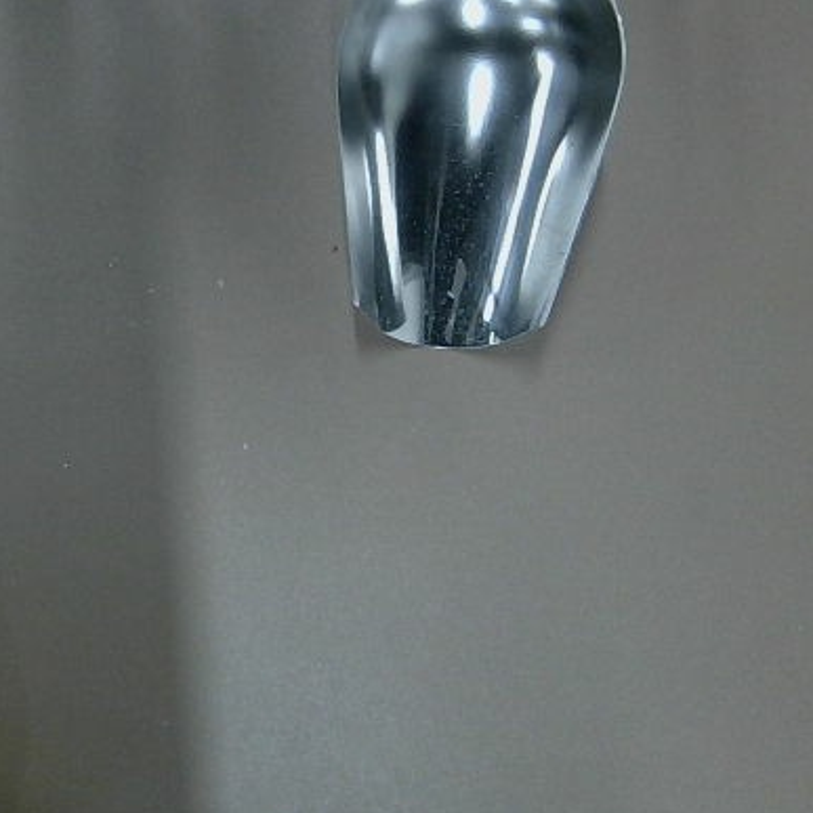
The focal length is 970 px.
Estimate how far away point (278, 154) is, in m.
0.370
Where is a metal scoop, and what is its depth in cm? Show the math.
Pixel: (482, 45)
Edge pixels: (339, 88), (620, 88)
Size in the image = 620 - 339 = 281 px
Actual size ~ 9.4 cm
Distance from the camera = focal length * actual size / size in the image = 970 * 9.4 / 281 = 32.4 cm
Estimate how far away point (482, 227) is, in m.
0.339
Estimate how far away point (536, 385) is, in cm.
36.4
